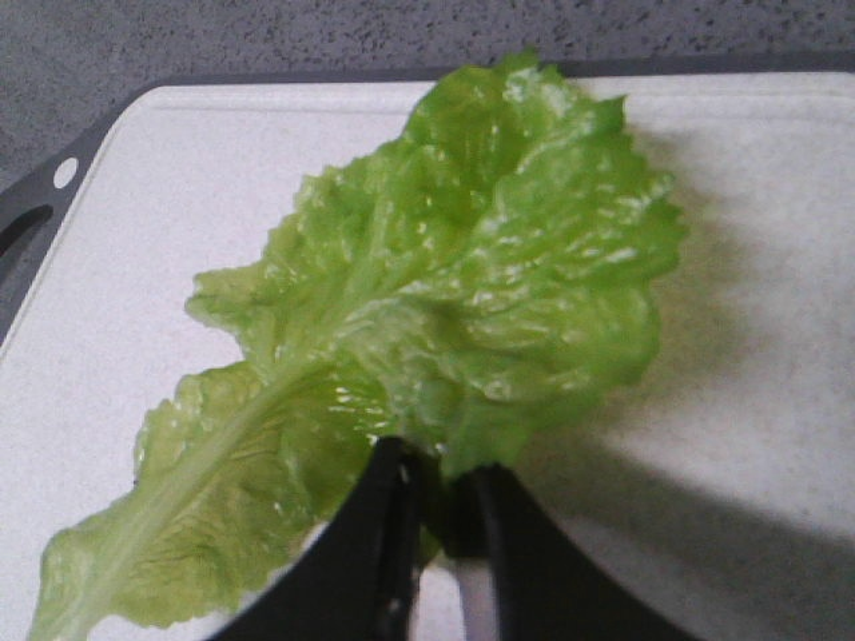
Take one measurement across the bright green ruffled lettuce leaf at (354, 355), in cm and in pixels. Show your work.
Physical size ~ 14.1 cm
Endpoints: (43, 569), (641, 159)
Size in the image = sqrt((641 - 43)**2 + (569 - 159)**2) = 725 px
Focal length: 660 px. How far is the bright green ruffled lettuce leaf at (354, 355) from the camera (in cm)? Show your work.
Distance = focal length * physical size / size in the image = 660 * 14.1 / 725 = 12.8 cm
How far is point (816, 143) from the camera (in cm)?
12.6
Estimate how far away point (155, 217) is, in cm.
23.8
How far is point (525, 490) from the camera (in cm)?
9.1
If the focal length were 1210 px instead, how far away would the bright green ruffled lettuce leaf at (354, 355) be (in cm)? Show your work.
Distance = focal length * physical size / size in the image = 1210 * 14.1 / 725 = 23.5 cm
